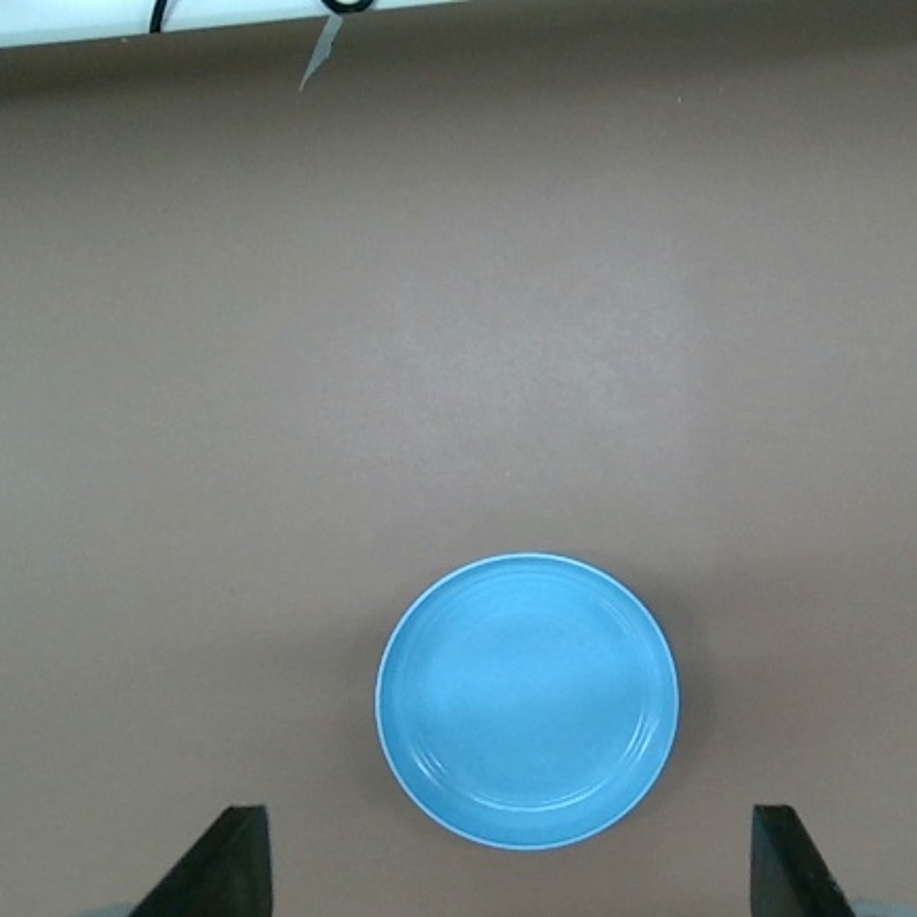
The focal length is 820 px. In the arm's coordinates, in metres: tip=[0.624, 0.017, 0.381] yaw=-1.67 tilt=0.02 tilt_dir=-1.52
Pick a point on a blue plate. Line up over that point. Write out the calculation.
Blue plate: pixel (528, 700)
Going straight down, the gripper lands at: (539, 563)
Error right in the picture ≈ -0.011 m
Error up in the picture ≈ -0.095 m
Picture right, in the arm's axes = (cos(yaw), sin(yaw)) = (cos(-1.67), sin(-1.67)) = (-0.099, -0.995)
Picture up, in the arm's axes = (-sin(yaw), cos(yaw)) = (0.995, -0.099)
Move = error right × picture right + error up × picture up = -0.011 × (-0.099, -0.995) + (-0.095) × (0.995, -0.099) = (-0.093, 0.020) m
Goal = tip + move = (0.624, 0.017) + (-0.093, 0.020) = (0.531, 0.037) m
Distance to move = √((-0.093)² + 0.020²) = 0.095 m
Already lined up (within 0.02 m)? 0.095 ≥ 0.02, so no
